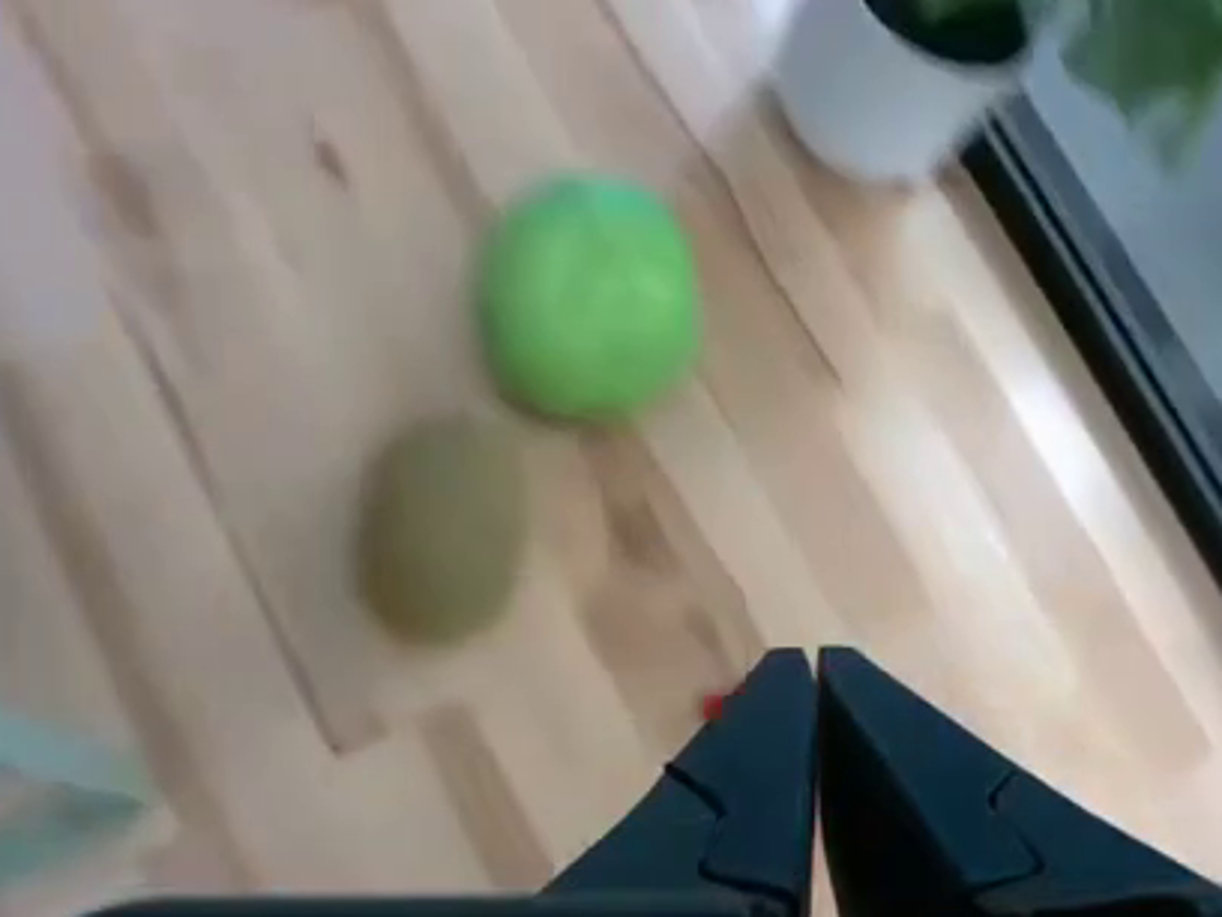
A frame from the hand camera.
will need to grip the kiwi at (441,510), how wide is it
That'd be about 0.048 m.
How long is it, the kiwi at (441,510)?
I'd say 0.069 m.
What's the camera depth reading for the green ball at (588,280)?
I'd estimate 0.297 m.
